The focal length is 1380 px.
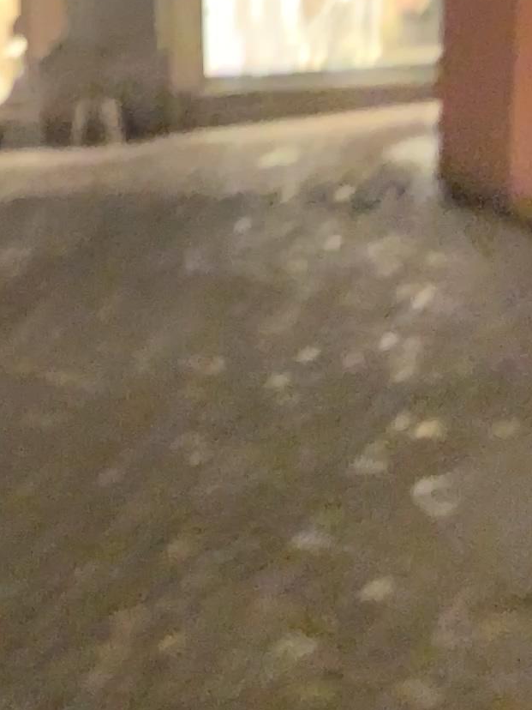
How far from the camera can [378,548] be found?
3134mm

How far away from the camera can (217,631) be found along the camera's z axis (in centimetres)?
280

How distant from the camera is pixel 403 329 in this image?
4799 millimetres

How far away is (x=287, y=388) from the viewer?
4.31 metres

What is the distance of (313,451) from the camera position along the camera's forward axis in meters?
3.76

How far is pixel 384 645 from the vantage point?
2695 mm

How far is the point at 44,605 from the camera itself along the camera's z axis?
297cm

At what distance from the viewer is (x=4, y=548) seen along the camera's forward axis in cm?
330
